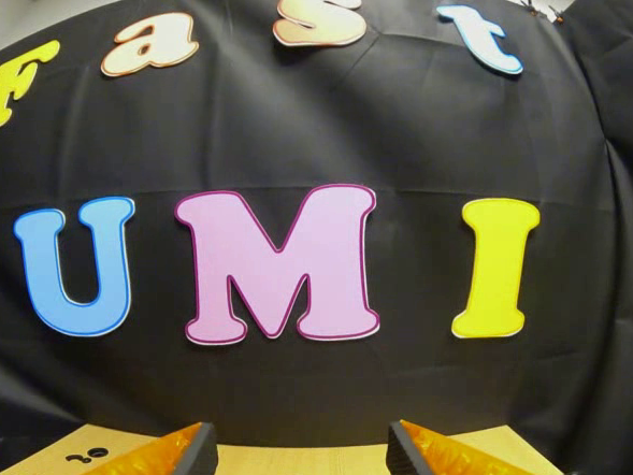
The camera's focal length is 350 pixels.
<question>For this image, determine the depth of pixel [321, 171].</question>
<answer>23.7 inches</answer>
<question>Depth to pixel [512, 428], please.</question>
<answer>23.4 inches</answer>
<question>Estimate how far from the lens pixel [217, 375] is.</question>
<answer>22.9 inches</answer>
<question>Where along the depth axis is pixel [420, 177], counting from the camera?</question>
<answer>23.9 inches</answer>
<question>what depth is pixel [451, 414] at</question>
<answer>23.4 inches</answer>
<question>In this image, is pixel [369, 385] over 40 inches away from the camera? (yes/no)</question>
<answer>No</answer>
<question>How far away does pixel [193, 138] sit from the point where this was shot?</question>
<answer>23.2 inches</answer>
